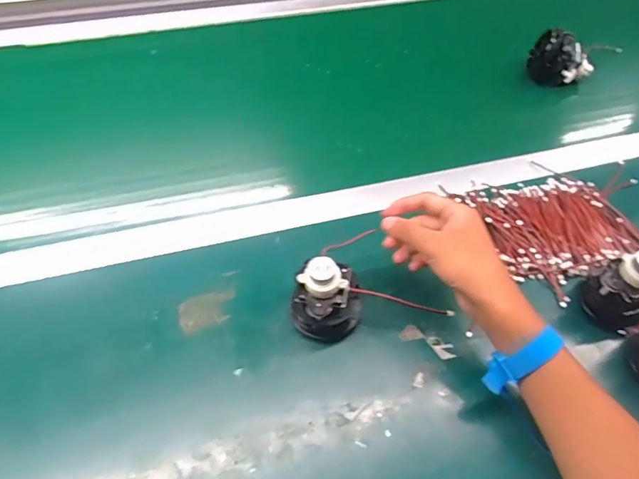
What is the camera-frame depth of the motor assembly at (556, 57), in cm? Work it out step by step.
Edge pixels: (526, 67), (594, 67)
Real size parallel to the image plane ≈ 10.5 cm
Size in the image = 594 - 526 = 68 px
Focal length ≈ 470 px
Distance from the camera = focal length × real size / size in the image = 470 × 10.5 / 68 = 72.6 cm
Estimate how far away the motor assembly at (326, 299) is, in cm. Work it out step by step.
Edge pixels: (326, 255), (326, 343)
Real size parallel to the image plane ≈ 8.2 cm
Size in the image = 343 - 255 = 88 px
Distance from the camera = focal length × real size / size in the image = 470 × 8.2 / 88 = 43.8 cm
